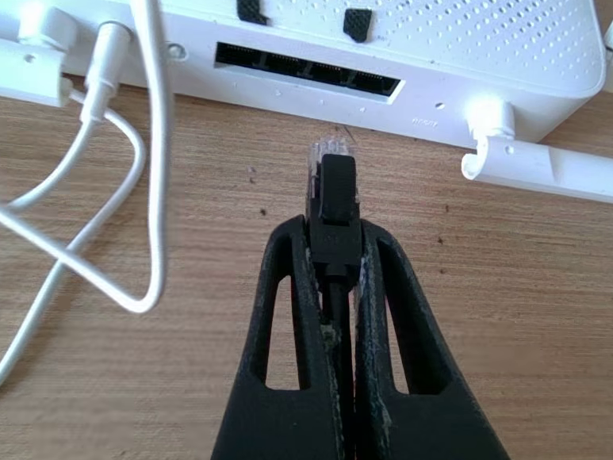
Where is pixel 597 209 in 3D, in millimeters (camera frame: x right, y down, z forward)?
(97, -7, 177)

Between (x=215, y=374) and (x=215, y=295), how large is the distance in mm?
21

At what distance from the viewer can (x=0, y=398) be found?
118mm

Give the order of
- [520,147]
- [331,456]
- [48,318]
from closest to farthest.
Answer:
[331,456]
[48,318]
[520,147]

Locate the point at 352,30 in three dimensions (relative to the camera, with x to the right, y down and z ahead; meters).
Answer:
(0.012, -0.052, 0.140)

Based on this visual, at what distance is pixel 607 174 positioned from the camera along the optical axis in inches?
6.30

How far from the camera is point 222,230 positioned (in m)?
0.148

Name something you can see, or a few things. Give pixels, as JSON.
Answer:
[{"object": "ethernet cable", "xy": [333, 183]}]

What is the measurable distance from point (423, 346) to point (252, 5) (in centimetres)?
9.7

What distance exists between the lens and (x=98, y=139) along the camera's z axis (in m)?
0.151

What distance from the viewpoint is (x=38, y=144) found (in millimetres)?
146

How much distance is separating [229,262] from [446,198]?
0.236 feet

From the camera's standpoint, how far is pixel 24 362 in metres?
0.123

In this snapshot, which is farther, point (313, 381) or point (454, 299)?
point (454, 299)

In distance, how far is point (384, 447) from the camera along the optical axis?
0.234 feet

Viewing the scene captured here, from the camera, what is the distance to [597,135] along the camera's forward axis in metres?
0.192

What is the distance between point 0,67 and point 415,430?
124mm

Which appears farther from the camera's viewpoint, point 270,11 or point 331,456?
point 270,11
